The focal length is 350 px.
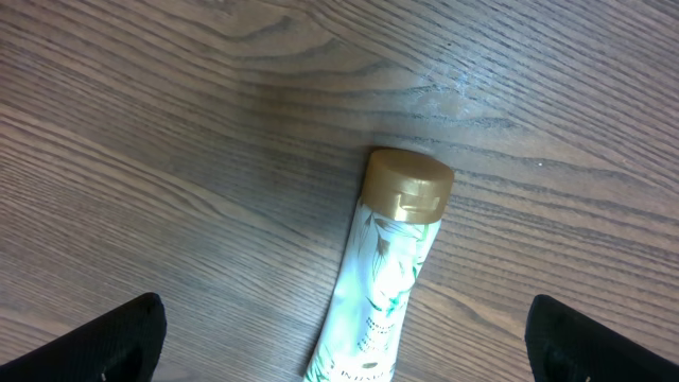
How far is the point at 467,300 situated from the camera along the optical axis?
0.247 meters

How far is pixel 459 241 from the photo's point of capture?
23.4cm

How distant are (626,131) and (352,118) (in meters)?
0.165

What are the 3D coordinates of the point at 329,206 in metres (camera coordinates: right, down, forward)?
(-0.007, 0.009, 0.232)

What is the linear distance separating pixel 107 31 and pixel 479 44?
0.725 ft

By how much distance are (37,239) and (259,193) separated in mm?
177

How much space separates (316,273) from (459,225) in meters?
0.105

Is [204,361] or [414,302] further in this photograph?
[204,361]

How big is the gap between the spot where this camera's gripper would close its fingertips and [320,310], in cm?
17.3

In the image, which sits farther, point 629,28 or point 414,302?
point 414,302

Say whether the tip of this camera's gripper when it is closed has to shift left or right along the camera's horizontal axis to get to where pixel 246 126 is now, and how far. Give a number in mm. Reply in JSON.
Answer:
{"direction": "left", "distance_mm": 59}

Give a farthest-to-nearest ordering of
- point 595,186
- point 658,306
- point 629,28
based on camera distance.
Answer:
point 658,306 > point 595,186 > point 629,28

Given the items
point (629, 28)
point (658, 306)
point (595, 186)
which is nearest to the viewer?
point (629, 28)

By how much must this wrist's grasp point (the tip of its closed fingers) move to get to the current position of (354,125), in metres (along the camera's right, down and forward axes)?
(0.010, -0.075, 0.119)

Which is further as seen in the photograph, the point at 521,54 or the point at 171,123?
the point at 171,123

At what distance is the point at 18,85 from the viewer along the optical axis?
220 millimetres

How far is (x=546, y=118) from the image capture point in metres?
0.206

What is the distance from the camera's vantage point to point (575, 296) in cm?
24.1

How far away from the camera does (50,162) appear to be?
23.6cm

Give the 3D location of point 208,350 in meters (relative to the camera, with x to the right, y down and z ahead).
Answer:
(-0.107, 0.128, 0.277)

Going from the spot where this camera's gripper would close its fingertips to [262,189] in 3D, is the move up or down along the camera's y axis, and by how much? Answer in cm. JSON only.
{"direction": "up", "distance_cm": 3.6}

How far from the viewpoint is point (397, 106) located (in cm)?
20.9

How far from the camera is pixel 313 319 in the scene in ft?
0.856

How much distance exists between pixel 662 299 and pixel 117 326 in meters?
0.321

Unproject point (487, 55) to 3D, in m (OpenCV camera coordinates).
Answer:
(0.085, -0.079, 0.197)

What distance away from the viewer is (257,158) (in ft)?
0.738

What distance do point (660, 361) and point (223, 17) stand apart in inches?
9.04
